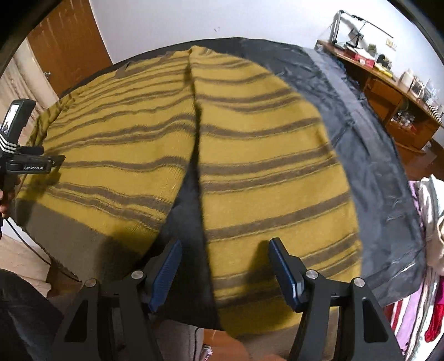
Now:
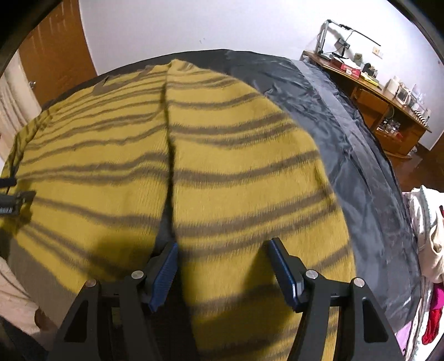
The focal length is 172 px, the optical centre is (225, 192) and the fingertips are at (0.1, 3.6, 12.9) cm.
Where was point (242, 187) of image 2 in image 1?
[255, 142]
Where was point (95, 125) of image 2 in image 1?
[123, 101]
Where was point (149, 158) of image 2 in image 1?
[180, 118]
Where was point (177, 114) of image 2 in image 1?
[201, 87]
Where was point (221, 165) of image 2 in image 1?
[238, 125]
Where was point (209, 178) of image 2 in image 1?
[228, 133]
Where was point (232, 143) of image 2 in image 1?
[247, 110]
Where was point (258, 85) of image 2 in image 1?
[271, 68]
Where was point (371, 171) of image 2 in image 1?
[372, 142]
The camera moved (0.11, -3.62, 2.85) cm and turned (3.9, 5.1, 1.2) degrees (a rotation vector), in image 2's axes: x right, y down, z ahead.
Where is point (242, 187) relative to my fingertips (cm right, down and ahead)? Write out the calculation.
Match in image 1: (255, 142)
Lens distortion: too large to triangulate
Estimated depth ≈ 13.7 cm
Right of the camera = (x - centre x) × depth / focal length = (242 - 225) × 13.7 / 172 = 1.4 cm
Down from the camera = (y - centre y) × depth / focal length = (187 - 192) × 13.7 / 172 = -0.4 cm
Offset = (right, down, depth) - fingertips = (1.4, -0.4, 13.7) - (0.1, 3.6, 12.9) = (1.3, -4.0, 0.8) cm
Between the fingers? no
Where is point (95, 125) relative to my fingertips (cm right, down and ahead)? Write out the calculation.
Match in image 1: (123, 101)
Lens distortion: too large to triangulate
Estimated depth ≈ 19.3 cm
Right of the camera ≈ -20.0 cm
Down from the camera ≈ -10.3 cm
Offset = (right, down, depth) - fingertips = (-20.0, -10.3, 19.3) - (0.1, 3.6, 12.9) = (-20.1, -13.9, 6.4) cm
Between the fingers? no
